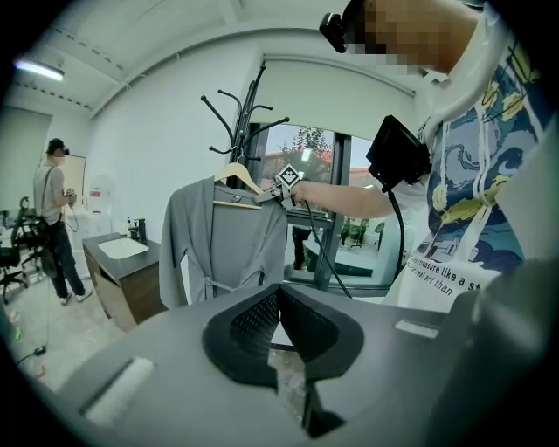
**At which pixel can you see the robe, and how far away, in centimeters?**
228,235, 48.6 centimetres

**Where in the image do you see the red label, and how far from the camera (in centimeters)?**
I can't find the red label in this picture.

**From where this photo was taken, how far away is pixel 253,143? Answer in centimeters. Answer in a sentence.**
Pixel 253,143 sits about 95.9 centimetres away.

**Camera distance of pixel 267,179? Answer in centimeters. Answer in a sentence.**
The camera is 100.9 centimetres from pixel 267,179.

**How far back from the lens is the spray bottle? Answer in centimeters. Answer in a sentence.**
I can't find the spray bottle in this picture.

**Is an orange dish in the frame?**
No.

